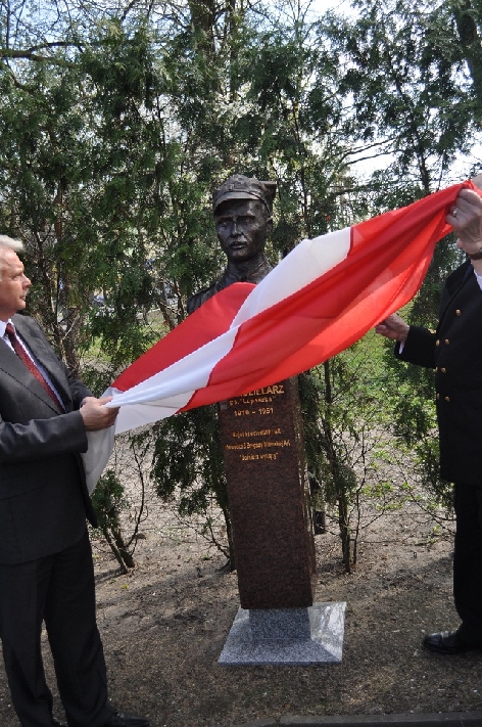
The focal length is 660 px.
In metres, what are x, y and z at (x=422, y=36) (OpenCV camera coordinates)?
(1.16, -2.10, 4.22)

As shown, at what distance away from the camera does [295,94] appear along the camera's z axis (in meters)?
4.39

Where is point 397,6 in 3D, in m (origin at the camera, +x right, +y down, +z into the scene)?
(1.01, -2.29, 4.21)

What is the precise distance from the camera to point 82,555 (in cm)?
306

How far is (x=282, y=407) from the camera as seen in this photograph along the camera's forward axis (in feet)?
11.2

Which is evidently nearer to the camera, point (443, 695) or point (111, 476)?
point (443, 695)

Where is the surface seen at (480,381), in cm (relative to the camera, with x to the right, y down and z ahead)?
(110, 8, 301)

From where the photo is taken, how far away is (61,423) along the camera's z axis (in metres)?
2.72

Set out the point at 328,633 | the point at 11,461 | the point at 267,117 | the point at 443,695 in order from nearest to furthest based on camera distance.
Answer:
1. the point at 11,461
2. the point at 443,695
3. the point at 328,633
4. the point at 267,117

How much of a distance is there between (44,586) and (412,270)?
2.22 meters

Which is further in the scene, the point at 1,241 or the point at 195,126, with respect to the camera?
the point at 195,126

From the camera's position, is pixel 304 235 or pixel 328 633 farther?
pixel 304 235

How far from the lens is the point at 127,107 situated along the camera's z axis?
466 cm

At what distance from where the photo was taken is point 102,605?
4.77 m

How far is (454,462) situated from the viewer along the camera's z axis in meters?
3.17

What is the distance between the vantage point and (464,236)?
2.78 meters

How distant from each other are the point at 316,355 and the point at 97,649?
1773mm

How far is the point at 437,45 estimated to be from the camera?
163 inches

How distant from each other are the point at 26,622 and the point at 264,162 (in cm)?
316

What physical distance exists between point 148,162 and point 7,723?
3544mm

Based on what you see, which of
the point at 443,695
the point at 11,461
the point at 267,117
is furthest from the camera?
the point at 267,117

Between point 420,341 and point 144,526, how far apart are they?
3.80m

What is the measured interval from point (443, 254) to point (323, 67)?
1479 mm
